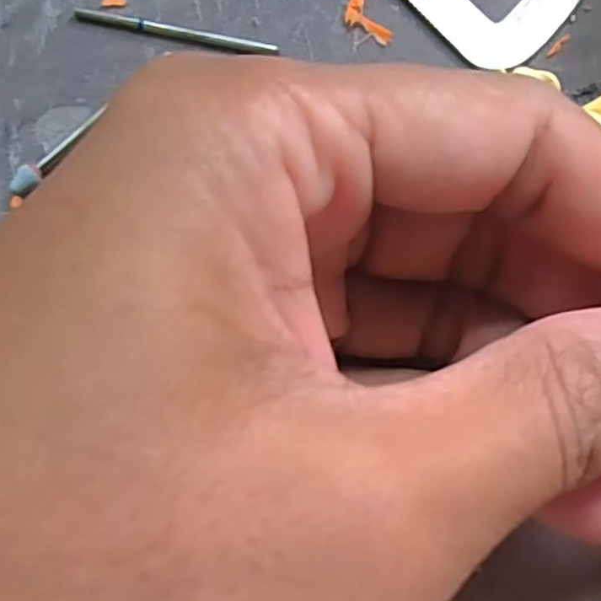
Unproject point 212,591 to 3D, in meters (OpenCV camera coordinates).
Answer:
(-0.007, 0.023, 0.053)

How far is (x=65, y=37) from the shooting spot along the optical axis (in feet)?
0.45

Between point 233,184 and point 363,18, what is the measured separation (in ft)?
0.28

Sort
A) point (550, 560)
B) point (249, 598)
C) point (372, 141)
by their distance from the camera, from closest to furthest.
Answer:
point (249, 598) → point (372, 141) → point (550, 560)

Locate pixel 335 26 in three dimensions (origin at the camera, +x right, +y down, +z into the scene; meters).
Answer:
(0.007, -0.059, 0.138)

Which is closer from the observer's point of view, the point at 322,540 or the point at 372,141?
the point at 322,540

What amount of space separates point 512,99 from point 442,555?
54 millimetres

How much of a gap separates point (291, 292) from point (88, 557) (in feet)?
0.11

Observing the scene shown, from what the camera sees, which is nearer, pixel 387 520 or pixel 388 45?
pixel 387 520

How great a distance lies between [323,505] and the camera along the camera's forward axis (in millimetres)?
58

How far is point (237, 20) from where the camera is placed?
0.14 metres

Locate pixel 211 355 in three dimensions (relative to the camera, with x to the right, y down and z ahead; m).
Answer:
(-0.008, 0.005, 0.063)

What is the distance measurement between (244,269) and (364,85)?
0.092ft

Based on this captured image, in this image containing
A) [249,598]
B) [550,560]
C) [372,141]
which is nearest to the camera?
[249,598]

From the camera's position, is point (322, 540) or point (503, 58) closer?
point (322, 540)

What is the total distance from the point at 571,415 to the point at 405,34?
95 mm

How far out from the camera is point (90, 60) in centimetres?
13.6

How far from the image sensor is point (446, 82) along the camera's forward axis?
3.21 inches

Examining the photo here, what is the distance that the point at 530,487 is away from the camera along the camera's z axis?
7.1cm

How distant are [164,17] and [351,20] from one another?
40 mm

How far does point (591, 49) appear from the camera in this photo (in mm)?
138

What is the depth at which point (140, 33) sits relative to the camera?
0.14 metres

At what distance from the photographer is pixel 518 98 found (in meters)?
0.08
